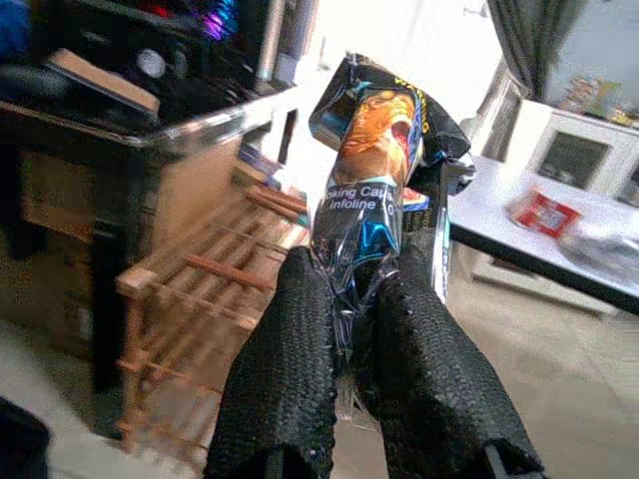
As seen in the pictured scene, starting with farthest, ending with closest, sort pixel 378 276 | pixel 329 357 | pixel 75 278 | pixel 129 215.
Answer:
pixel 75 278 > pixel 129 215 > pixel 378 276 > pixel 329 357

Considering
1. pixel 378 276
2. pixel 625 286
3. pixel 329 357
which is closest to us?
pixel 329 357

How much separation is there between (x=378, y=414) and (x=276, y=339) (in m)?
0.03

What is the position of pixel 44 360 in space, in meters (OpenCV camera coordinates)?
(-0.630, 0.282, 0.916)

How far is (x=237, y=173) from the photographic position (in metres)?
1.13

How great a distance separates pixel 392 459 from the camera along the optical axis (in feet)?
0.21

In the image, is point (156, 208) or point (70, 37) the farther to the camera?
point (70, 37)

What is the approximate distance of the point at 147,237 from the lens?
675mm

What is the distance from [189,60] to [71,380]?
2.478 feet

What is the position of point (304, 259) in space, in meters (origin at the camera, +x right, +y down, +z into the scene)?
(-0.003, 0.005, 0.084)

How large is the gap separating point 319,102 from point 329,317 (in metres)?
0.10

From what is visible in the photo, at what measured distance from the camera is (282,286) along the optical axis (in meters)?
0.08

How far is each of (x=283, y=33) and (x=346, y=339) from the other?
119.4cm

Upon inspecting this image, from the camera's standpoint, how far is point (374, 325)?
7.7 centimetres

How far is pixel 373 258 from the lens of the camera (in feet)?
0.27

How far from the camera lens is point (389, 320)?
0.07 metres

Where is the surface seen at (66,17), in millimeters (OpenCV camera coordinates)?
(-565, -498, 890)

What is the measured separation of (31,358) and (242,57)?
86.4cm

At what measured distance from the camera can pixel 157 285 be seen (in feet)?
2.10

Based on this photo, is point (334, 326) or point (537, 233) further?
point (537, 233)

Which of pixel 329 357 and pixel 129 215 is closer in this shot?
pixel 329 357

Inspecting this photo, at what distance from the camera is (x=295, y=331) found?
0.06 meters

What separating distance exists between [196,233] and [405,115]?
0.74 m
